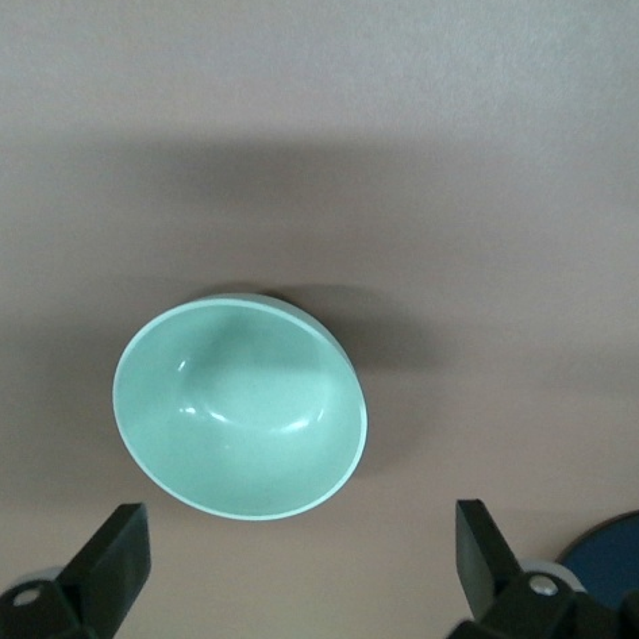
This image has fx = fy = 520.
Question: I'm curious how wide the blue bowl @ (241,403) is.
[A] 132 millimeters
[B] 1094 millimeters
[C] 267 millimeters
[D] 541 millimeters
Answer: [A]

